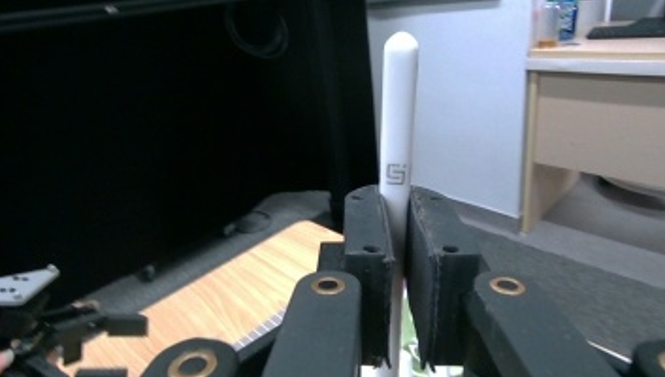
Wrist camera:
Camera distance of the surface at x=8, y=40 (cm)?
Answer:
Depth: 115.1 cm.
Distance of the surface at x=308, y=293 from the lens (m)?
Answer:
Approximately 0.067 m.
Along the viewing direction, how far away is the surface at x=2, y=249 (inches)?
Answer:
It's 50.8 in away.
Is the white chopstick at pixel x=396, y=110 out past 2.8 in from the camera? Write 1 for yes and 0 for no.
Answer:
1
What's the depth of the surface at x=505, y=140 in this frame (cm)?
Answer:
Maybe 151.5 cm.
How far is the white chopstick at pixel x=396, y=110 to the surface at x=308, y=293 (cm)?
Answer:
My estimate is 4.6 cm.
